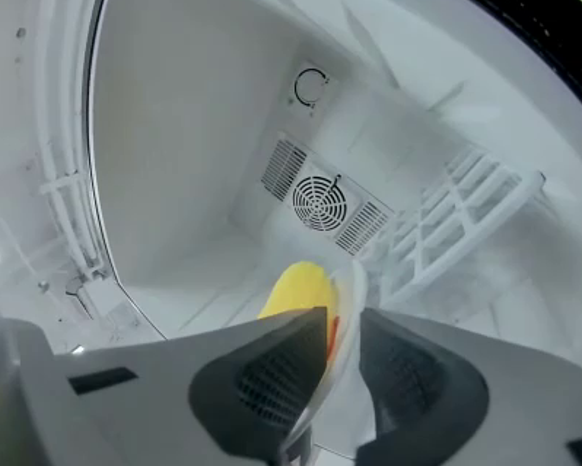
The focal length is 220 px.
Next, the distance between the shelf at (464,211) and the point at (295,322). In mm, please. 101 millimeters
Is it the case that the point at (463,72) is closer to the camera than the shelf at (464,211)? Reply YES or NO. YES
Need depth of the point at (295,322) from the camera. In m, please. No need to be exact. 0.10 meters
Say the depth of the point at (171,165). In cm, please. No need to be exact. 22 centimeters
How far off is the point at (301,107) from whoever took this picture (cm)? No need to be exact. 25 centimeters
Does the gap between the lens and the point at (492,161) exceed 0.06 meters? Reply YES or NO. YES
